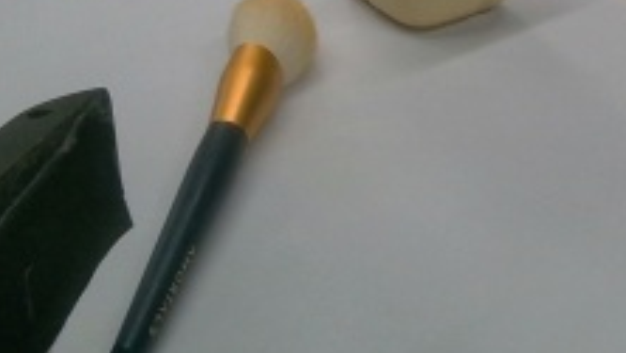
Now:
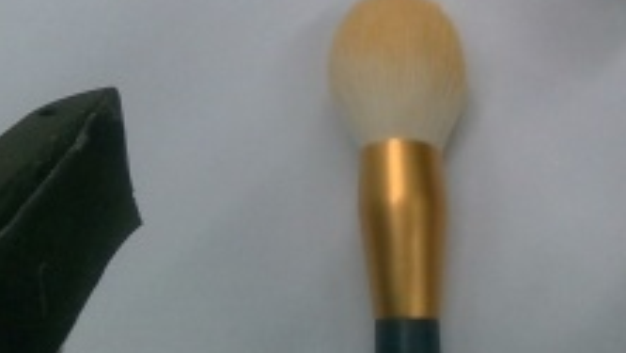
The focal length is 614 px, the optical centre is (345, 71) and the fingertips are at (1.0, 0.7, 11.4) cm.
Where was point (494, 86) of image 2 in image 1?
[340, 70]
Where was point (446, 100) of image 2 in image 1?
[293, 38]
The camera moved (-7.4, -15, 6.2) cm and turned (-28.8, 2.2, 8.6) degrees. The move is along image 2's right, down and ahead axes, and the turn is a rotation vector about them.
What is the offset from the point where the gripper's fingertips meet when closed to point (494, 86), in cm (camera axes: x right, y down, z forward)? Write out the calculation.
In image 1: (340, 70)
Lens distortion: small
Without the rotation = (340, 70) rotated by (28.8, -2.2, -8.6) degrees = (288, -264)
Shift in y = -264 - 86 = -350 px
Pixels from centre = -264 - 71 = -335 px
Depth = (focal length * move down - pixels from centre * move ahead) / shift = (614 * (-15) - (-335) * 6.2) / (-350) = (-9210 - (-2077)) / (-350) = -7133 / (-350) = 20.4 cm
Right of the camera = (x - centre x) * depth / focal length = (494 - 345) * 20.4 / 614 = 5.0 cm
Down from the camera = (y - centre y) * depth / focal length = (86 - 71) * 20.4 / 614 = 0.5 cm
Offset = (right, down, depth) - fingertips = (5.0, 0.5, 20.4) - (1.0, 0.7, 11.4) = (4.0, -0.2, 9.0) cm
Between the fingers? no
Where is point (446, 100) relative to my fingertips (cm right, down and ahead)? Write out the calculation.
In image 1: (293, 38)
Lens distortion: small
Without the rotation = (293, 38) rotated by (28.8, -2.2, -8.6) degrees = (226, -298)
Shift in y = -298 - 100 = -398 px
Pixels from centre = -298 - 71 = -369 px
Depth = (focal length * move down - pixels from centre * move ahead) / shift = (614 * (-15) - (-369) * 6.2) / (-398) = (-9210 - (-2287.8)) / (-398) = -6922.2 / (-398) = 17.4 cm
Right of the camera = (x - centre x) * depth / focal length = (446 - 345) * 17.4 / 614 = 2.9 cm
Down from the camera = (y - centre y) * depth / focal length = (100 - 71) * 17.4 / 614 = 0.8 cm
Offset = (right, down, depth) - fingertips = (2.9, 0.8, 17.4) - (1.0, 0.7, 11.4) = (1.9, 0.1, 6.0) cm
Between the fingers? no
